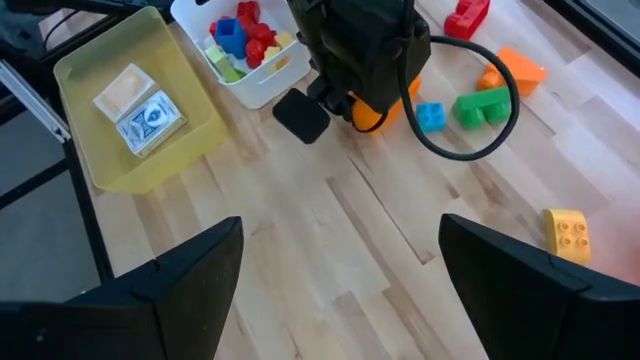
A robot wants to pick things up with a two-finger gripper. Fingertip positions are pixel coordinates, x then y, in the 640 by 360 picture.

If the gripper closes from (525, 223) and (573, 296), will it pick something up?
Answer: No

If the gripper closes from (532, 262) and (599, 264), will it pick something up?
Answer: No

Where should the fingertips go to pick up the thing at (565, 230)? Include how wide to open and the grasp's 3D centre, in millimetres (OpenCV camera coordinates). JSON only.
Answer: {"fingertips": [[537, 233], [590, 235]], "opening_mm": 54, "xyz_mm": [275, 64, 362]}

